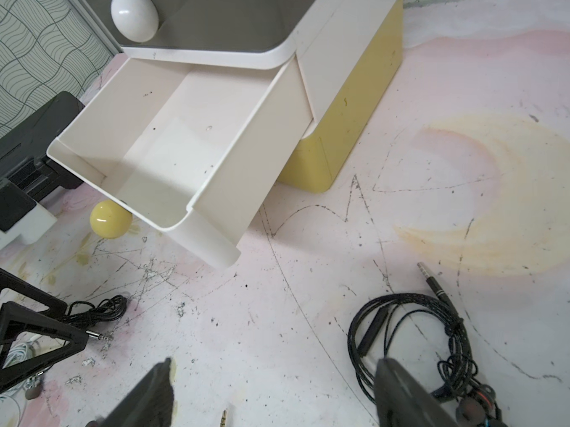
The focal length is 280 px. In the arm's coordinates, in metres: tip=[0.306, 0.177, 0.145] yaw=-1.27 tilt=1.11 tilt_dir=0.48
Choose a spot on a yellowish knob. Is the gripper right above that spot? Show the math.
Yellowish knob: pixel (112, 218)
Where the gripper would land: (336, 403)
Offset right in the picture ~ -0.135 m
Offset up in the picture ~ 0.104 m
Picture right, in the arm's axes = (cos(yaw), sin(yaw)) = (cos(-1.27), sin(-1.27)) = (0.296, -0.955)
Picture up, in the arm's axes = (-sin(yaw), cos(yaw)) = (0.955, 0.296)
Move = offset right * picture right + offset up * picture up = -0.135 * (0.296, -0.955) + 0.104 * (0.955, 0.296) = (0.059, 0.160) m
Target = tip + move = (0.306, 0.177) + (0.059, 0.160) = (0.365, 0.337) m
Distance to move = sqrt(0.059**2 + 0.160**2) = 0.171 m
Lined up (within 0.02 m)? 0.171 >= 0.02, so no
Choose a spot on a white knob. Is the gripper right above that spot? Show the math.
White knob: pixel (134, 12)
Where the gripper would land: (336, 403)
Offset right in the picture ~ -0.076 m
Offset up in the picture ~ 0.188 m
Picture right, in the arm's axes = (cos(yaw), sin(yaw)) = (cos(-1.27), sin(-1.27)) = (0.296, -0.955)
Picture up, in the arm's axes = (-sin(yaw), cos(yaw)) = (0.955, 0.296)
Move = offset right * picture right + offset up * picture up = -0.076 * (0.296, -0.955) + 0.188 * (0.955, 0.296) = (0.157, 0.128) m
Target = tip + move = (0.306, 0.177) + (0.157, 0.128) = (0.463, 0.305) m
Distance to move = sqrt(0.157**2 + 0.128**2) = 0.203 m
Lined up (within 0.02 m)? 0.203 >= 0.02, so no
